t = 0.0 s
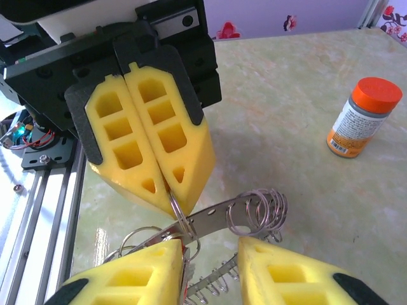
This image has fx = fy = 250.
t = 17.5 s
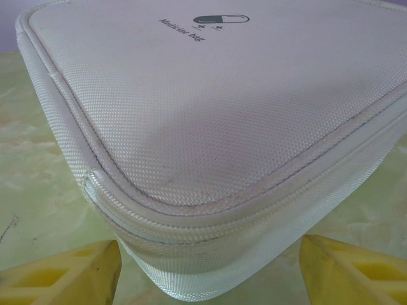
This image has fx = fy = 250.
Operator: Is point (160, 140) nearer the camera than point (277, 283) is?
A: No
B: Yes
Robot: B
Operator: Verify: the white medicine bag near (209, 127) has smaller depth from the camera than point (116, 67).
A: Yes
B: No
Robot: A
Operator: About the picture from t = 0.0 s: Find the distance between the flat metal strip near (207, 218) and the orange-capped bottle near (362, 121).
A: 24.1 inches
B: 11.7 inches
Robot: B
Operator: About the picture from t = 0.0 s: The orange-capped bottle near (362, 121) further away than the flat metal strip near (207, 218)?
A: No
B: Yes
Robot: B
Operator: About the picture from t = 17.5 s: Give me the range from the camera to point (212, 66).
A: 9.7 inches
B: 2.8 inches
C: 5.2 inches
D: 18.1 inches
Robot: C
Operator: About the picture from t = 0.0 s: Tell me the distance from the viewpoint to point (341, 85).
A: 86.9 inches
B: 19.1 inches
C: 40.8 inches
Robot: B
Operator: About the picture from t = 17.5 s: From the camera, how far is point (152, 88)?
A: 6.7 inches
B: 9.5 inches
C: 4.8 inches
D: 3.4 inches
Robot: C
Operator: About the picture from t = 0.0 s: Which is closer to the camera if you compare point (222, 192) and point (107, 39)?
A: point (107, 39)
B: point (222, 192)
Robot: A
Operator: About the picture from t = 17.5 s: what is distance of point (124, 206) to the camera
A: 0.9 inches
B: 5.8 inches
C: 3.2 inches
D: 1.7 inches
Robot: C
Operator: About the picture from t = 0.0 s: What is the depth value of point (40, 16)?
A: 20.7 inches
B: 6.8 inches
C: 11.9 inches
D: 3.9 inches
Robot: D
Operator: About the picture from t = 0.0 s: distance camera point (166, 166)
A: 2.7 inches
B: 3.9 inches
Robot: B
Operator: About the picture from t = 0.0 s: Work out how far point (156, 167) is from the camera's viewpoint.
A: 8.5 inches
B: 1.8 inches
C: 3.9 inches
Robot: C
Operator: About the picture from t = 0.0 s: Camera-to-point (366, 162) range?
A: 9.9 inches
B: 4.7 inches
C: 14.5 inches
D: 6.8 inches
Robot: C
